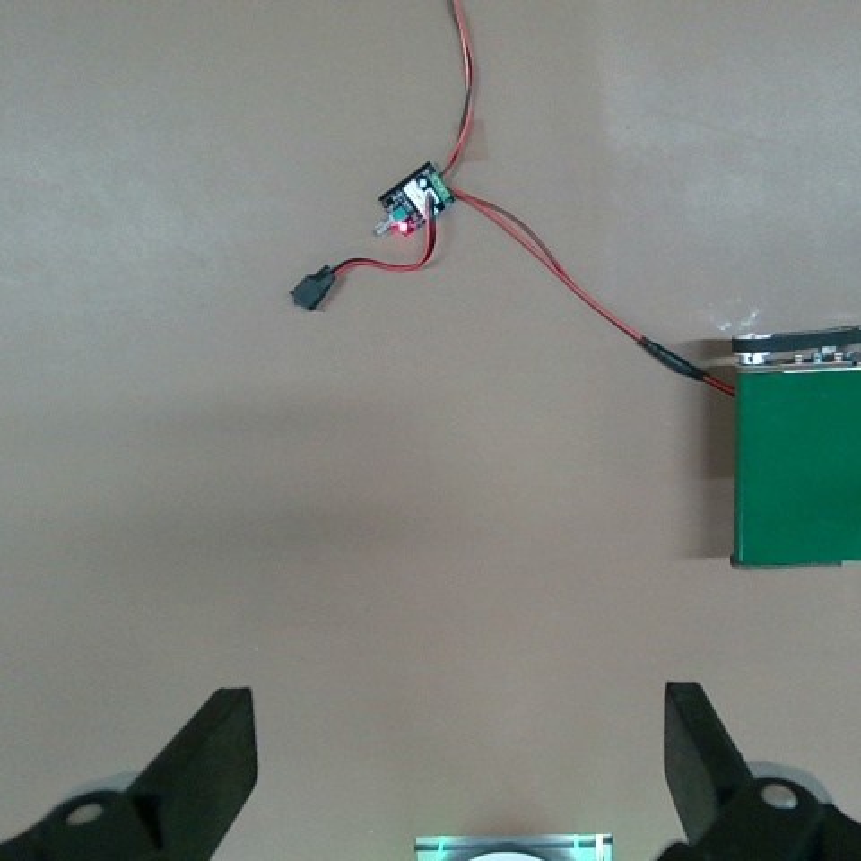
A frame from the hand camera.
What's the straight-line gap from fingertip to the small circuit board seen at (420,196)?
Options: 635 millimetres | 446 millimetres
Answer: 446 millimetres
